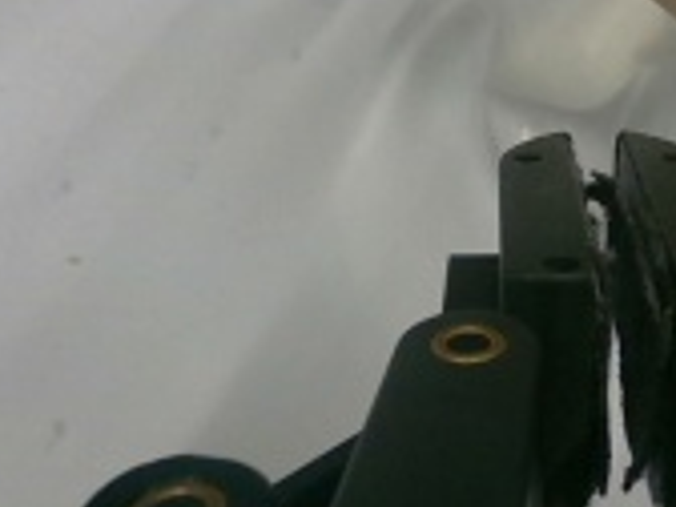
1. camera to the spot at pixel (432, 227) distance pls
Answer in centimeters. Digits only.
17.9
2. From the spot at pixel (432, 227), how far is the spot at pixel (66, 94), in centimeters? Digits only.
7.9
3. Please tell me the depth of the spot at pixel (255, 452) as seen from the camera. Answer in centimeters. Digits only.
16.2
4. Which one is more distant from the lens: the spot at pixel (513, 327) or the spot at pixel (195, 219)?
spot at pixel (195, 219)
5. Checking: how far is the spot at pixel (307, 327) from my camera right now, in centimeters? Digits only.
17.1
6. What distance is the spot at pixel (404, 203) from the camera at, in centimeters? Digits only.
18.1
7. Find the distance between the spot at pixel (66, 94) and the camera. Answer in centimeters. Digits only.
19.1
